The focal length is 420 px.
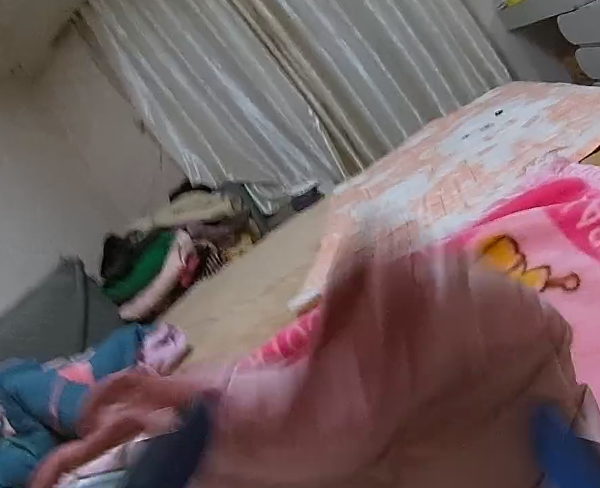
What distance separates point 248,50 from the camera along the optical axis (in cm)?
244.6

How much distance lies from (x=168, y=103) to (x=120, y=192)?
0.804 m

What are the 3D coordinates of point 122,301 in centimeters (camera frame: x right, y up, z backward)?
(-100.8, -29.4, -219.1)

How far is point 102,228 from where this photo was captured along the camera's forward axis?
2.759m

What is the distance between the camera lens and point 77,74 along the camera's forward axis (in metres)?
2.767

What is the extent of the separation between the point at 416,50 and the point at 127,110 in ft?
6.678

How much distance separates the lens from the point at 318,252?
103.5cm

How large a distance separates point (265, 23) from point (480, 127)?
185.3cm

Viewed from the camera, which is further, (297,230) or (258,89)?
(258,89)

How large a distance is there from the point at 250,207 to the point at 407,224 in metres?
2.010

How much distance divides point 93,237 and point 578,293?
2.879 meters

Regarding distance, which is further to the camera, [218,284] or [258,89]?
[258,89]

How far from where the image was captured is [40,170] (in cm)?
252.4

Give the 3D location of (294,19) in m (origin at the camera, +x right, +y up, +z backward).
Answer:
(-0.083, 1.396, -2.346)

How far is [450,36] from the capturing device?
7.382 feet

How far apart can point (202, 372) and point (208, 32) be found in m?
2.303

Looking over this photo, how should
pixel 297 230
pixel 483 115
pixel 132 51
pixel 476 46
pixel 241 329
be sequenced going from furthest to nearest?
pixel 132 51 → pixel 476 46 → pixel 297 230 → pixel 483 115 → pixel 241 329

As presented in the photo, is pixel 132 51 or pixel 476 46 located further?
pixel 132 51

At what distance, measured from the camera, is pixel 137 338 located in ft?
3.486

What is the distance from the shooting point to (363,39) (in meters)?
2.350

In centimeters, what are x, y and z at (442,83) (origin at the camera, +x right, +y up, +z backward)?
(84.8, 102.6, -238.3)

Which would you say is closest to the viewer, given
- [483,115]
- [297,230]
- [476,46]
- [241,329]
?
[241,329]

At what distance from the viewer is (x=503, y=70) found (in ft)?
7.328
